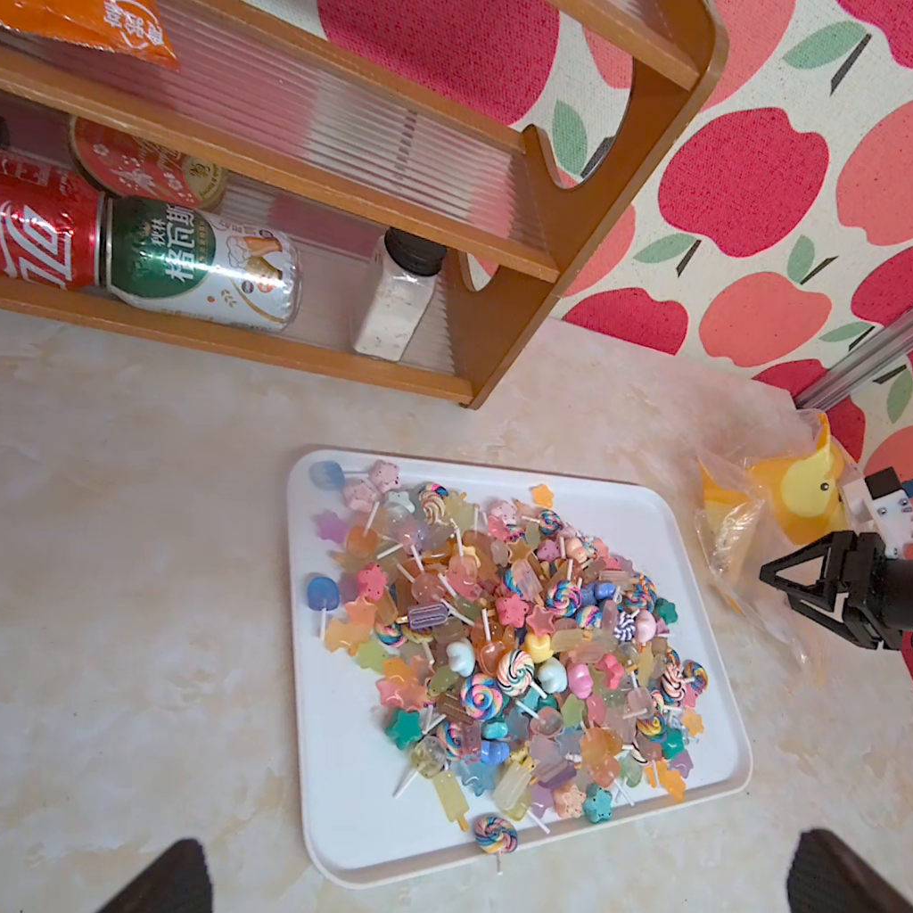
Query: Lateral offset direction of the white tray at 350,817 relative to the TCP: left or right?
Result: Left
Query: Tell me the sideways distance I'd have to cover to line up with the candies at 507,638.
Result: 1.1 cm to the right
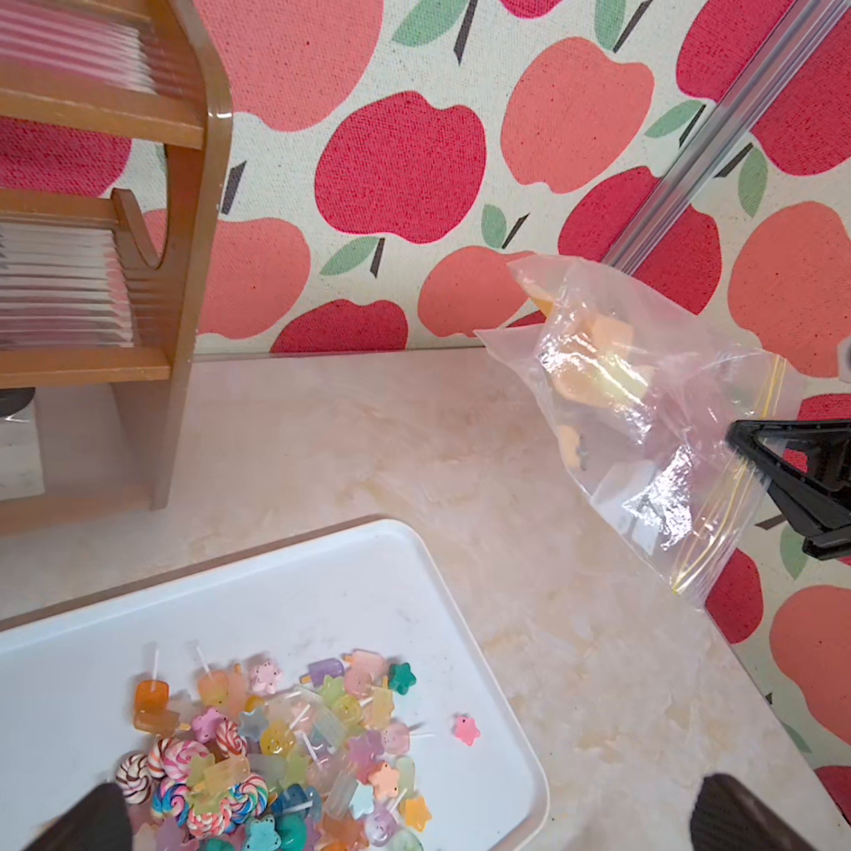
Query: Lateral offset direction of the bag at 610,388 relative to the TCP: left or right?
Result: Right
